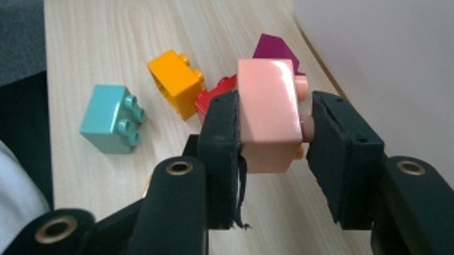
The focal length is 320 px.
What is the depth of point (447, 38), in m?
0.11
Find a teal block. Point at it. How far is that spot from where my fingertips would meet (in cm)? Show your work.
Where the fingertips would meet: pixel (272, 114), depth: about 11.2 cm
Teal block: pixel (113, 118), depth: about 17.6 cm
Ahead = object depth - fingertip depth = 17.6 - 11.2 = 6.4 cm
Right of the fingertips: about -8.3 cm
Down from the fingertips: about 0.6 cm
Total distance = sqrt(ahead^2 + right^2 + down^2) = sqrt(6.4^2 + (-8.3)^2 + 0.6^2) = 10.5 cm
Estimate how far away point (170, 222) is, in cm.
5.4
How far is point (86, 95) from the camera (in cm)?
22.1
